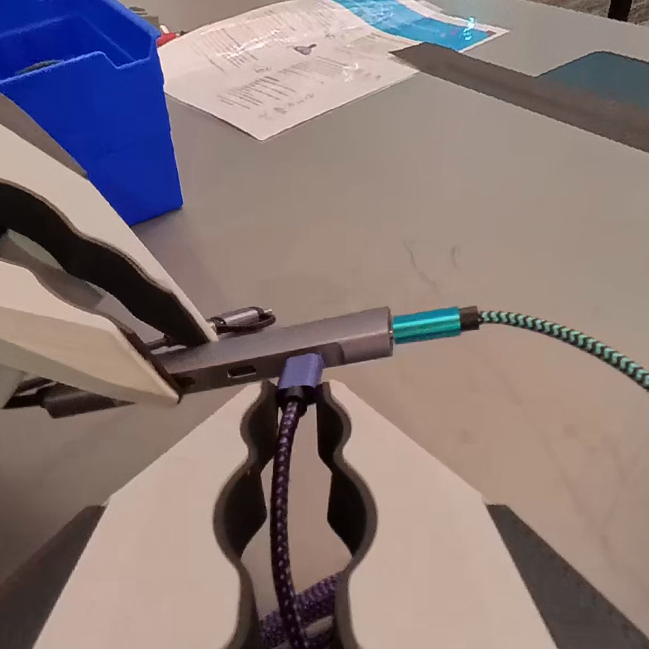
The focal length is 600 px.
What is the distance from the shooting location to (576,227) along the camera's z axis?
0.37 meters

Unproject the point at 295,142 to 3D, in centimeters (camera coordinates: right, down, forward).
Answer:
(-2.3, -12.8, 49.3)

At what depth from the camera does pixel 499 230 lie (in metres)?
0.38

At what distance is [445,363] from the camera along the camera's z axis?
291mm

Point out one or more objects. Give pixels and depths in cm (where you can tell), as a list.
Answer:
- purple usb-c plug (301, 372): 14.9 cm
- purple cable (282, 512)
- printed paper sheet (317, 58): 62.4 cm

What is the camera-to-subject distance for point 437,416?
26.4cm

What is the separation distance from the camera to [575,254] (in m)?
0.35

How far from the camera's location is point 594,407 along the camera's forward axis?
0.26 meters

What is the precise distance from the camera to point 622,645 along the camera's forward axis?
67 millimetres

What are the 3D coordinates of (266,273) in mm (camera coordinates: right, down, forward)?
(-34, -24, 364)

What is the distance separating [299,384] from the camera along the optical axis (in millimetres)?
144
